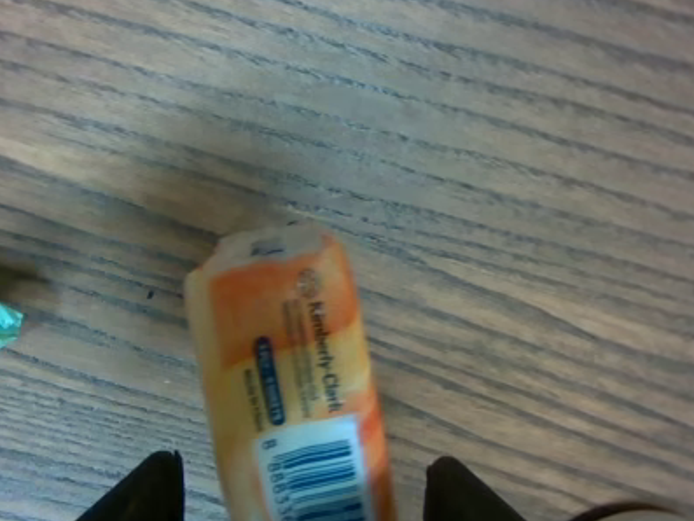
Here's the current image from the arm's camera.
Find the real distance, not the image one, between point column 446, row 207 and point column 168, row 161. I'd say 67 mm.
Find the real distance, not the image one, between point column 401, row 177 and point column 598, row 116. I'd say 53 mm.
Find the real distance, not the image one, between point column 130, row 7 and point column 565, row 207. I'd say 114 mm.
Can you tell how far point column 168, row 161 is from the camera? Roughly 128 mm from the viewpoint.
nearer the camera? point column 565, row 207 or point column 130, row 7 Point column 130, row 7 is in front.
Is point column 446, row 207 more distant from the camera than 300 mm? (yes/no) No
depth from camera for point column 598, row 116 The camera is 147 mm from point column 598, row 116.
